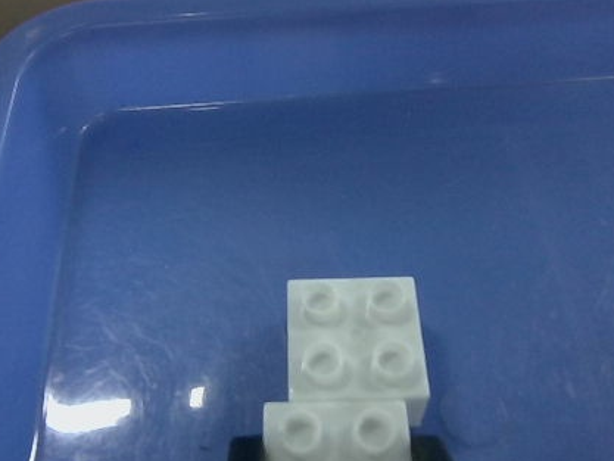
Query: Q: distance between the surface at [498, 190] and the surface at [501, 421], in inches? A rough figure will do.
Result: Close to 3 in.
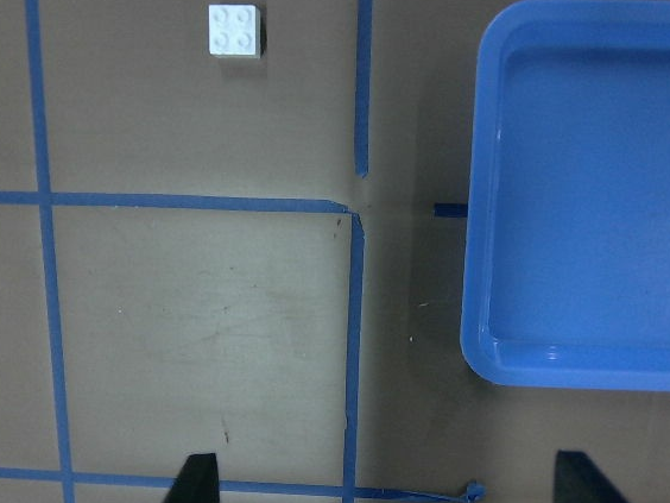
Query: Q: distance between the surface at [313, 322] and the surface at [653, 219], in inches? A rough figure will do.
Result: Close to 10 in.
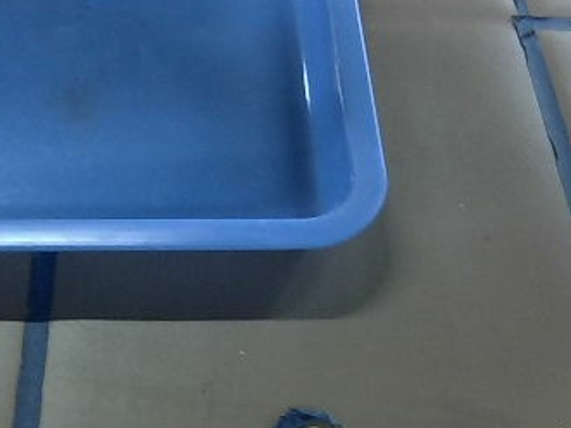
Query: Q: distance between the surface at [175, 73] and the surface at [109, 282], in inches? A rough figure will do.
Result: Close to 5 in.
